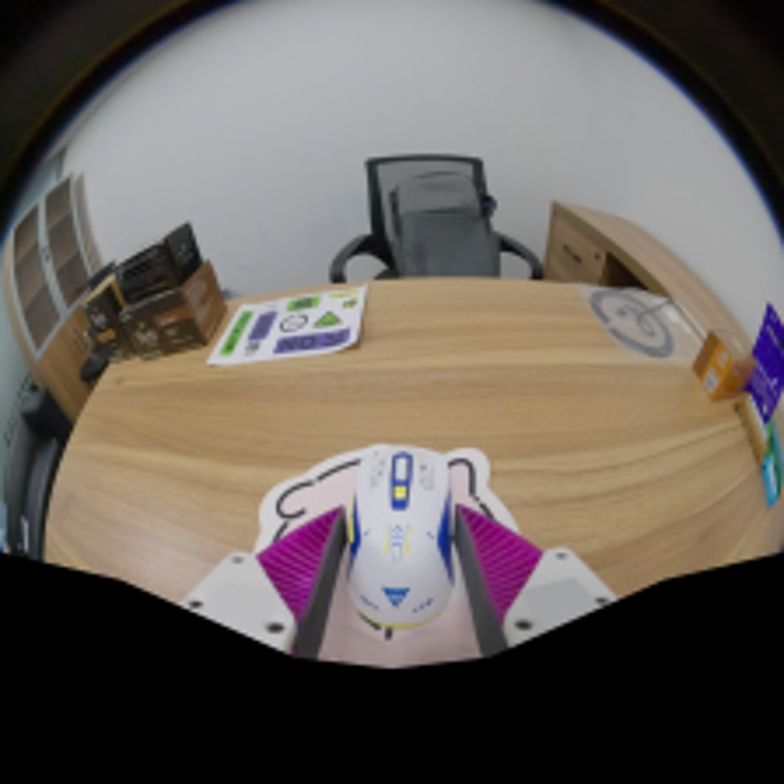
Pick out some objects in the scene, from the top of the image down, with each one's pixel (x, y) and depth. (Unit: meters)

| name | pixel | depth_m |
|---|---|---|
| black office chair | [432, 215] | 0.831 |
| brown cardboard box | [180, 320] | 0.335 |
| sticker sheet | [316, 323] | 0.370 |
| gray round line-art sticker | [635, 323] | 0.334 |

